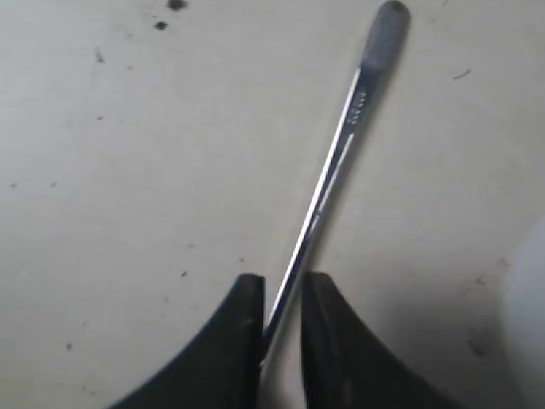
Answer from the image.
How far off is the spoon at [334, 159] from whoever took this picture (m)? 0.176 m
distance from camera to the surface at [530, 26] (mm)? 172 mm
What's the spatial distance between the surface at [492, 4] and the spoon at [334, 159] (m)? 0.079 m
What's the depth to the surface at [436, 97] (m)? 0.174 m
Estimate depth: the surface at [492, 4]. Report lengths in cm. 17.2 cm
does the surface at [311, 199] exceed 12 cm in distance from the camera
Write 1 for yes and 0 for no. 1
